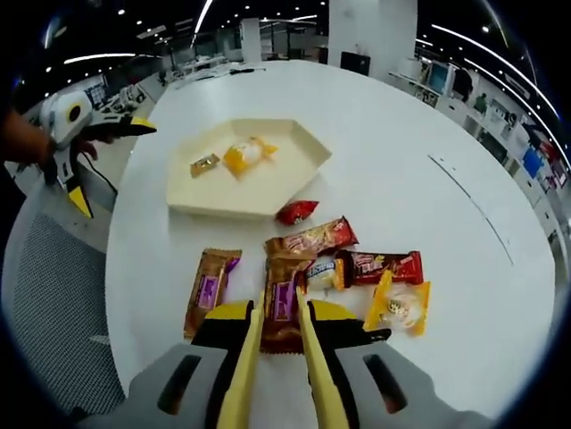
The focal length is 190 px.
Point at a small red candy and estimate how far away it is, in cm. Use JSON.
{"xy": [295, 212], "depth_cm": 18.1}
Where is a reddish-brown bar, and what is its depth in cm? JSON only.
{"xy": [310, 239], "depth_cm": 16.7}
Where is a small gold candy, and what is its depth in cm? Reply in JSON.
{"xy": [204, 164], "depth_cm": 24.2}
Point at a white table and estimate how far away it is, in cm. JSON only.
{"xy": [393, 134], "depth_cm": 32.7}
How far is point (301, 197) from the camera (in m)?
0.216
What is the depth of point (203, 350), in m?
0.054
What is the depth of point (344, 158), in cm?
26.5
